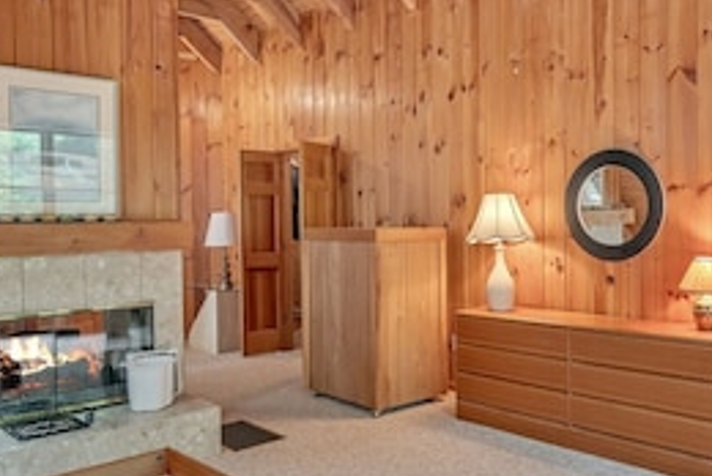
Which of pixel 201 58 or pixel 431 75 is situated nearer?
pixel 431 75

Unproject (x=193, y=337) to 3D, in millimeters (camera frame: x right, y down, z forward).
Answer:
(-1666, 1059, 7546)

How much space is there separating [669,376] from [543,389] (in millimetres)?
816

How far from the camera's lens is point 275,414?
4.84 m

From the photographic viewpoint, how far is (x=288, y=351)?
23.6 feet

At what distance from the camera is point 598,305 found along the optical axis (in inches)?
166

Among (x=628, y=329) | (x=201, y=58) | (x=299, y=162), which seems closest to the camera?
(x=628, y=329)

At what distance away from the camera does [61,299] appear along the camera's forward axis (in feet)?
12.3

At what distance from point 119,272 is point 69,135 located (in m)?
0.77

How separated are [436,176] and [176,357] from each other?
2382mm

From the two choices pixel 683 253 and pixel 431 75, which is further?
pixel 431 75

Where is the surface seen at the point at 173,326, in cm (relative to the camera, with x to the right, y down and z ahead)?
(-100, 50, 406)

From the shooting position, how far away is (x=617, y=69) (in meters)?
4.06

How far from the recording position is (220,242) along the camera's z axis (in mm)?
7278

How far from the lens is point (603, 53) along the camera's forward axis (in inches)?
162

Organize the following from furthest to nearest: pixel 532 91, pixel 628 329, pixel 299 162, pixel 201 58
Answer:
1. pixel 201 58
2. pixel 299 162
3. pixel 532 91
4. pixel 628 329

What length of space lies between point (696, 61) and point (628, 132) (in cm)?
58

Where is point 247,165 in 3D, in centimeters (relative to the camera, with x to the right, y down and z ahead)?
(-105, -75, 715)

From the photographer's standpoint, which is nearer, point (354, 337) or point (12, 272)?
point (12, 272)

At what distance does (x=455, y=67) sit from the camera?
5.08 metres

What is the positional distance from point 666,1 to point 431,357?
289cm

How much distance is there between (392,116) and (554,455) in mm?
3055

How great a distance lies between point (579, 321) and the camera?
12.9 feet
